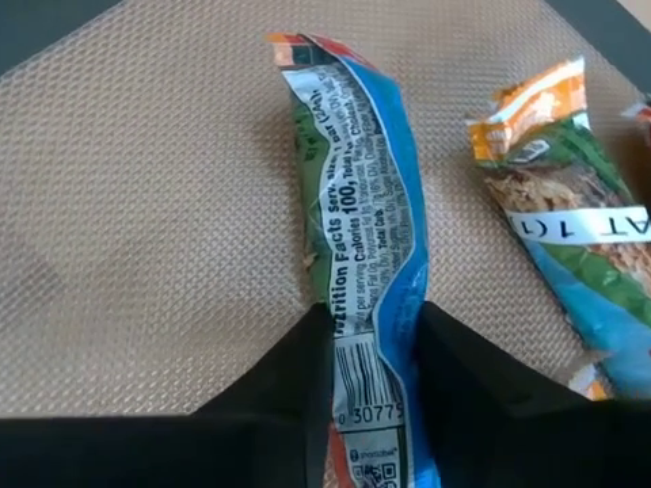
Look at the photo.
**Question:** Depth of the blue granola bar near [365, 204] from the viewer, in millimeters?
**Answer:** 100 mm

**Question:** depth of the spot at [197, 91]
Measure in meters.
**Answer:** 0.124 m

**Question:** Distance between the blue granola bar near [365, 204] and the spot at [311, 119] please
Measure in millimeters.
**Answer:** 24 mm

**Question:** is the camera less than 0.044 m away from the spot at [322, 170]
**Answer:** no

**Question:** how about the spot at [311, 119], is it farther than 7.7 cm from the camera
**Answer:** yes

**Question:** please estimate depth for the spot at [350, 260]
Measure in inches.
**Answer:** 3.9 in

